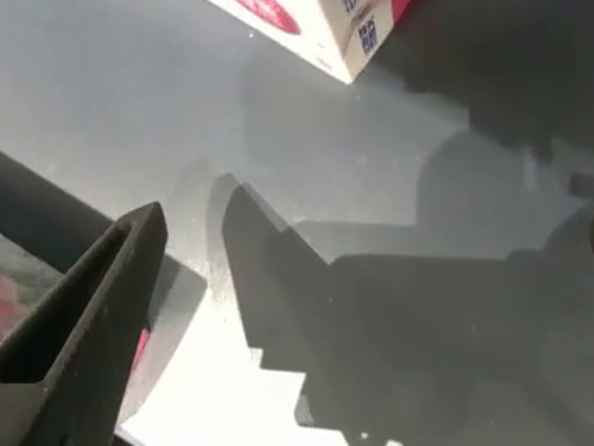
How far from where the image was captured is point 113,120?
165 mm

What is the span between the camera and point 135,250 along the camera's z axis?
10.8 cm

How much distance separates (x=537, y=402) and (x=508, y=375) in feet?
0.034

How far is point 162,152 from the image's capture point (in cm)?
16.2

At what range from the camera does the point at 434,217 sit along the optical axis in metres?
0.147

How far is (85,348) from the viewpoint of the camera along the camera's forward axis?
0.085 meters

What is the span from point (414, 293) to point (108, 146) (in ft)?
0.319

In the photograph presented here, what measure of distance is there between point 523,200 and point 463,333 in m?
0.039

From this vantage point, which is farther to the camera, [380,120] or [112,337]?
[380,120]

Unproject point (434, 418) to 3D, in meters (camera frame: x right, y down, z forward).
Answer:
(0.038, 0.053, 0.146)

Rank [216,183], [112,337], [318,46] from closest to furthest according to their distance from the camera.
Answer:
[112,337] < [318,46] < [216,183]

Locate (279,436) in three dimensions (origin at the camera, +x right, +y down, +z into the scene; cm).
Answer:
(-0.5, 6.0, 15.4)

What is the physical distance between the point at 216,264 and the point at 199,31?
6.7cm

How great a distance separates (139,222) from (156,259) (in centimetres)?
1.0

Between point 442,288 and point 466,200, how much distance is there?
24mm

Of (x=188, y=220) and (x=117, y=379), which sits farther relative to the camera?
(x=188, y=220)

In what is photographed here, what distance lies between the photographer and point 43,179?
168mm

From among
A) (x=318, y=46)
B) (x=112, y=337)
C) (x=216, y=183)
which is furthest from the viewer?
(x=216, y=183)

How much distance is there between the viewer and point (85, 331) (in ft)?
0.280

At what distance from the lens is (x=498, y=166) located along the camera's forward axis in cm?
14.4

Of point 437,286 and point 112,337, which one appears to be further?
point 437,286

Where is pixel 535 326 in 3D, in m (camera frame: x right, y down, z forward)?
(0.064, 0.028, 0.142)

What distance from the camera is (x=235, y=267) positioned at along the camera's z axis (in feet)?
0.514
